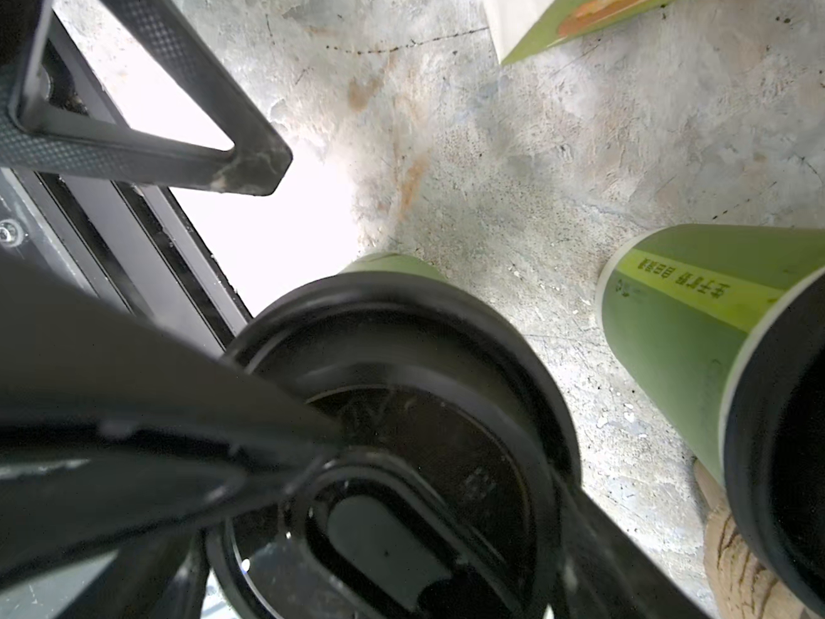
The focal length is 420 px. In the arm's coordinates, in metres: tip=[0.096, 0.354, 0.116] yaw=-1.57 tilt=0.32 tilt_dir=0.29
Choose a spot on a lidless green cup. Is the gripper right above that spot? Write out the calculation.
Lidless green cup: at (697, 286)
Where the gripper would land: (369, 495)
Error right in the image ~ 0.093 m
Error up in the image ~ 0.036 m
Image right, in the arm's axes = (cos(yaw), sin(yaw)) = (cos(-1.57), sin(-1.57)) = (0.001, -1.000)
Image up, in the arm's axes = (-sin(yaw), cos(yaw)) = (1.000, 0.001)
Move = error right * image right + error up * image up = 0.093 * (0.001, -1.000) + 0.036 * (1.000, 0.001) = (0.036, -0.093) m
New position = tip + move = (0.096, 0.354) + (0.036, -0.093) = (0.132, 0.261) m
Distance to move = sqrt(0.036**2 + (-0.093)**2) = 0.100 m
Lined up (within 0.02 m)? 0.100 >= 0.02, so no
